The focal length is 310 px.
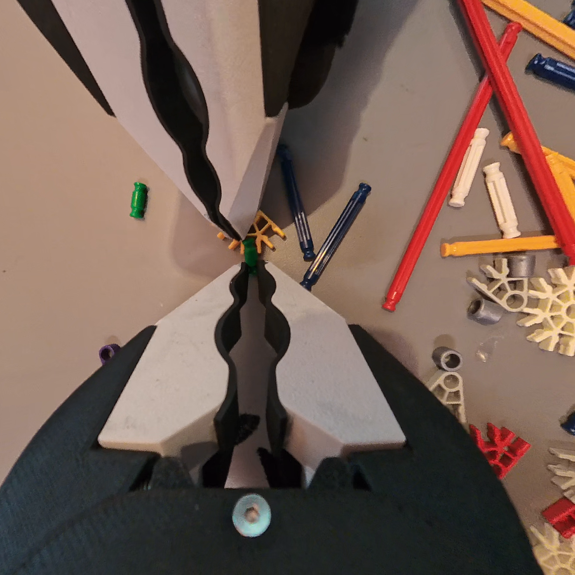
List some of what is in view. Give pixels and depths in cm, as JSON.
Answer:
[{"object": "white snowflake", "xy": [568, 308], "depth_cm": 15.2}, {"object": "loose green rod", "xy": [138, 199], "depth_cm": 15.2}, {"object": "short green rod", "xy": [250, 252], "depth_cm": 14.8}, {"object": "yellow snowflake connector", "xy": [261, 230], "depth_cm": 15.2}]

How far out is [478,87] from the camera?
149 mm

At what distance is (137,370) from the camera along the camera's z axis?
2.96 inches

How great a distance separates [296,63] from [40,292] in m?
0.168

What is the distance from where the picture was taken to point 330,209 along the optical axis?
0.509 feet

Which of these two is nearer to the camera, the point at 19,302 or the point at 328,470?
the point at 328,470

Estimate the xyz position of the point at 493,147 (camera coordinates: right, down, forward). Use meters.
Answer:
(0.090, -0.062, 0.153)

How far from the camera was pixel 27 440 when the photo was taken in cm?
16.0

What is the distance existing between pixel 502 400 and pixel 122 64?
198 millimetres

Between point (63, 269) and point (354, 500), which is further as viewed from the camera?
point (63, 269)

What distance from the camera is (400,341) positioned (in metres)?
0.155

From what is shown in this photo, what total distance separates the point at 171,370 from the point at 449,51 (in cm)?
17.9

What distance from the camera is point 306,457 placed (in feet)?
0.230

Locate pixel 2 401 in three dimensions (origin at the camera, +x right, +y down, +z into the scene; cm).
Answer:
(-16.4, 6.6, 16.0)

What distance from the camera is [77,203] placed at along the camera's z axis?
0.520 feet

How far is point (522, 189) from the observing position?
6.00 inches

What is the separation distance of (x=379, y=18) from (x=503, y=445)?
0.658 feet

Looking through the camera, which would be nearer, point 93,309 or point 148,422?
point 148,422
